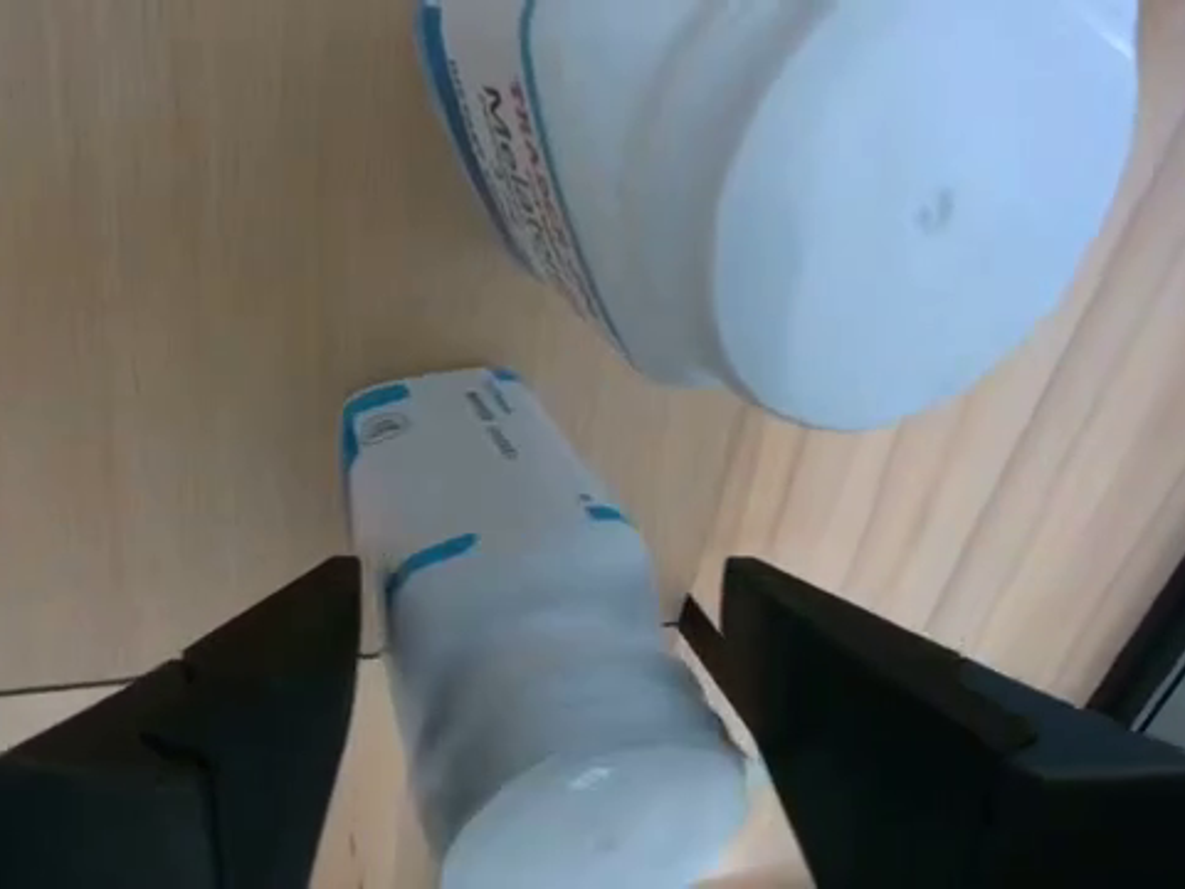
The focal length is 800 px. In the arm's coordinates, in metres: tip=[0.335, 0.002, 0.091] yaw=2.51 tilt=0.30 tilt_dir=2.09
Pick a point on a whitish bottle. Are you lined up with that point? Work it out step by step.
Whitish bottle: pixel (507, 593)
Where the gripper would land: (556, 586)
Gap right in the picture ≈ -0.010 m
Gap up in the picture ≈ 0.007 m
Picture right, in the arm's axes = (cos(yaw), sin(yaw)) = (cos(2.51), sin(2.51)) = (-0.807, 0.590)
Picture up, in the arm's axes = (-sin(yaw), cos(yaw)) = (-0.590, -0.807)
Move = gap right · picture right + gap up · picture up = -0.010 · (-0.807, 0.590) + 0.007 · (-0.590, -0.807) = (0.004, -0.012) m
Goal = tip + move = (0.335, 0.002) + (0.004, -0.012) = (0.339, -0.010) m
Length of the move = √(0.004² + (-0.012)²) = 0.013 m
Lined up (within 0.02 m)? 0.013 < 0.02, so yes
